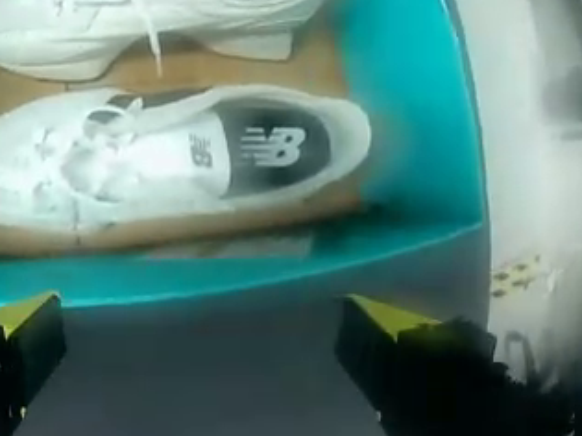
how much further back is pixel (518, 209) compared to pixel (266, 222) 1.269m
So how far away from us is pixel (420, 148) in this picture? 0.278m
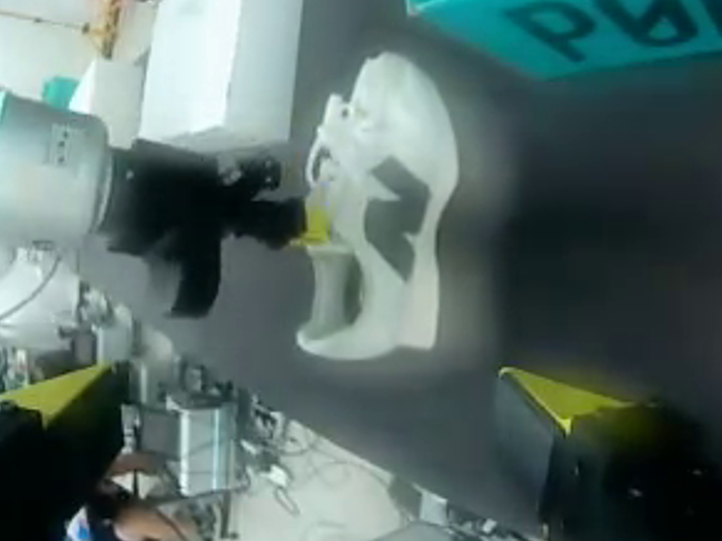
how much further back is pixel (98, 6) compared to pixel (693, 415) 3.633m
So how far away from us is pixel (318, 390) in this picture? 0.625m
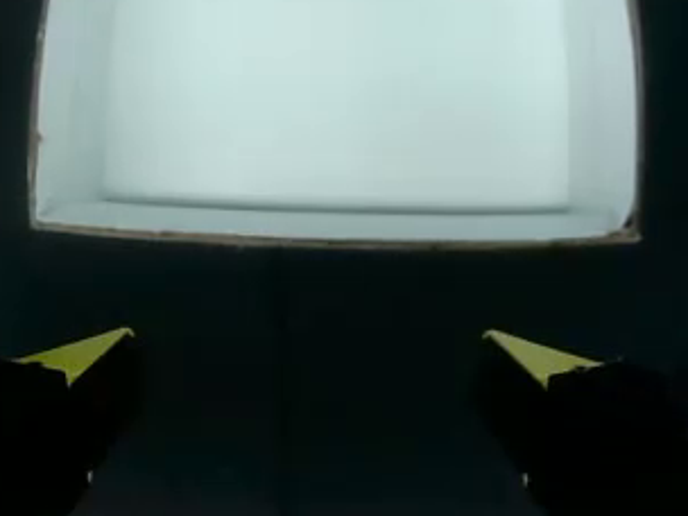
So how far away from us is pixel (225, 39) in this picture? 0.318m
